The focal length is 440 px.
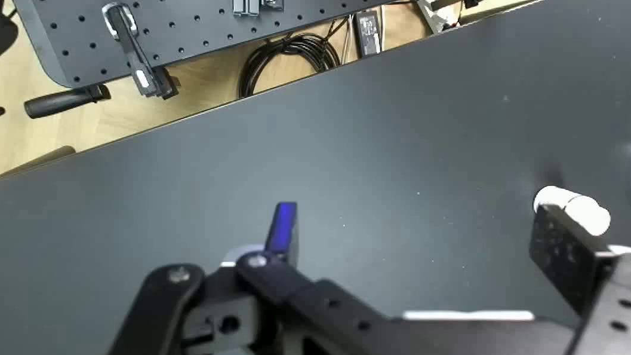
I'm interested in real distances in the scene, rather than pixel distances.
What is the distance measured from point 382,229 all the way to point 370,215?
0.098 feet

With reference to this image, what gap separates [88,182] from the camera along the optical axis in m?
0.547

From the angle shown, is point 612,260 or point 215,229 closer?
point 612,260

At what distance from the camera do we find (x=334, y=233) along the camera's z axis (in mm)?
634

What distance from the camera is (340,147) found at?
0.608 meters

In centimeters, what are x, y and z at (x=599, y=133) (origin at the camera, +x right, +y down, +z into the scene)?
(46.5, -7.2, 69.4)

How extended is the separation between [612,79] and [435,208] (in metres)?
0.358

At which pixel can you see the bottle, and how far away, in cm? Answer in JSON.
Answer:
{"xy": [589, 215], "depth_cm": 61.2}

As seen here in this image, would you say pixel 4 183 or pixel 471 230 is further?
pixel 471 230

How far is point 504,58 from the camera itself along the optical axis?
2.074 ft

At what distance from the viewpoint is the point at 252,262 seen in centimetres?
11.5

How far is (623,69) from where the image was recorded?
0.679 meters

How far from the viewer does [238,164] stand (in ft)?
1.909

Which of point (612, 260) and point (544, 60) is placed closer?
point (612, 260)

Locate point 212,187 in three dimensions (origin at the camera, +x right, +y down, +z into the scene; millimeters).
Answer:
(-134, 14, 581)

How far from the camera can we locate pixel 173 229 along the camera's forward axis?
58.2cm

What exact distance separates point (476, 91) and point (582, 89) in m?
0.189

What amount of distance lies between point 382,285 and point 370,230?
0.093 m

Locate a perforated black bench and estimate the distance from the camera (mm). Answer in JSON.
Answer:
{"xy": [191, 5], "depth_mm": 544}
